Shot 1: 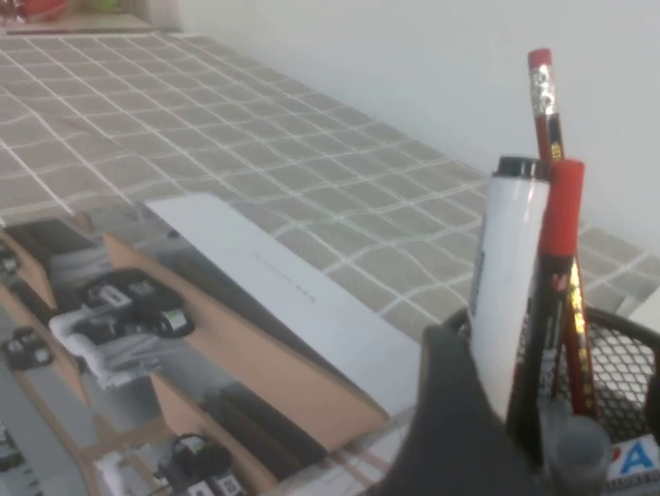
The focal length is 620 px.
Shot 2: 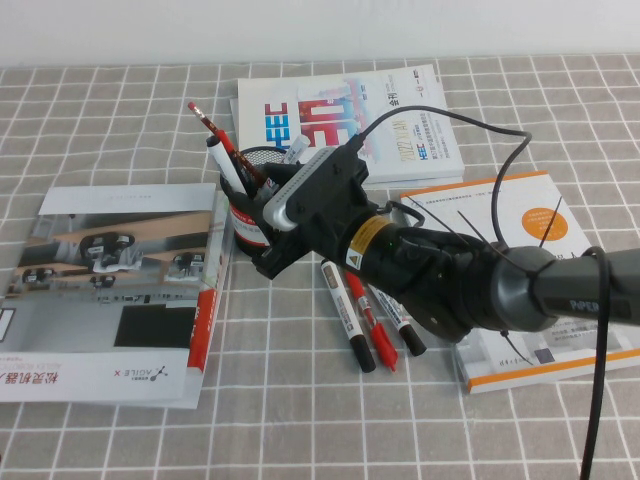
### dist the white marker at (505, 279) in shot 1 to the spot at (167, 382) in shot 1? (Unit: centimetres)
14.5

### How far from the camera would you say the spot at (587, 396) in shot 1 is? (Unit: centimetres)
18.6

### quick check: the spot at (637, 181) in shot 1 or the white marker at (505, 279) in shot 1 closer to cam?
white marker at (505, 279) in shot 1

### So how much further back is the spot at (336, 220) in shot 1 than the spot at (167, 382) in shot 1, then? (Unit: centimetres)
18.8

